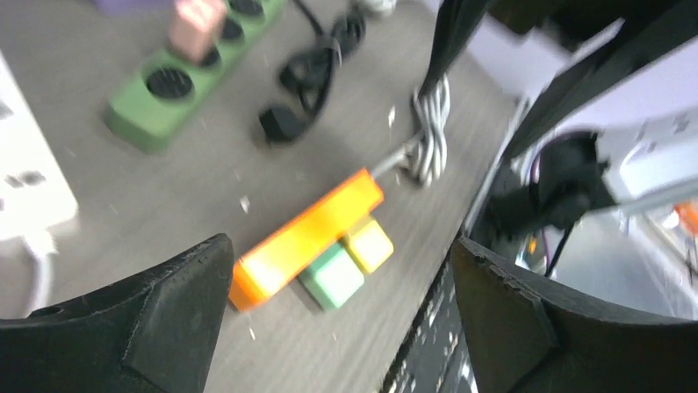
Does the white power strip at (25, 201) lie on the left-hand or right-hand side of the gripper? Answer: Left
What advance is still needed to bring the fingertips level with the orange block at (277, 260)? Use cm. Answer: 6 centimeters
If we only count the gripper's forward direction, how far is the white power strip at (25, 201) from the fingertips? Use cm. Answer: 6 centimeters
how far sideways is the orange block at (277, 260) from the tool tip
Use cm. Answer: Left: 5 centimeters
